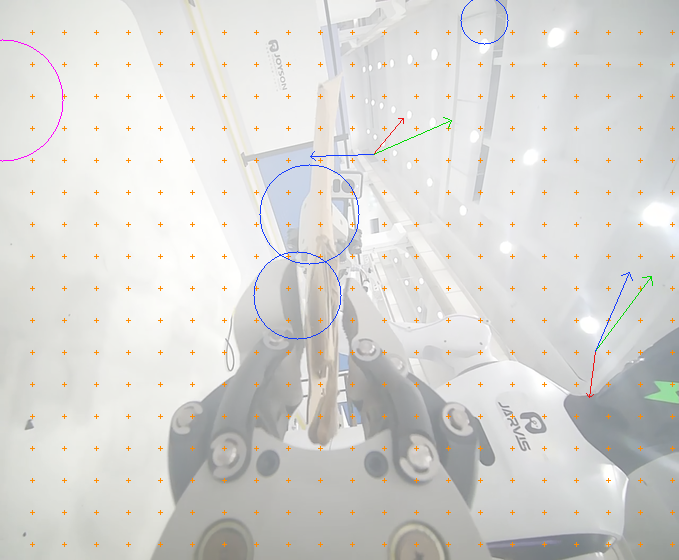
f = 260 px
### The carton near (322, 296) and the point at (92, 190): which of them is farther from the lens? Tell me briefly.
The point at (92, 190), it's more distant.

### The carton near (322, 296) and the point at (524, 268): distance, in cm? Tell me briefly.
Estimated: 520.4 cm.

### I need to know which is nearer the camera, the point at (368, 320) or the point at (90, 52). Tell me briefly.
The point at (368, 320) is closest.

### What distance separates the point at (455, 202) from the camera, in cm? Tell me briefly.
Estimated at 552.5 cm.

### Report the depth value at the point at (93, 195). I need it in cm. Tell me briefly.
It's 28.3 cm away.

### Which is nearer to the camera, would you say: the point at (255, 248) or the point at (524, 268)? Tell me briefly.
Closer: the point at (255, 248)

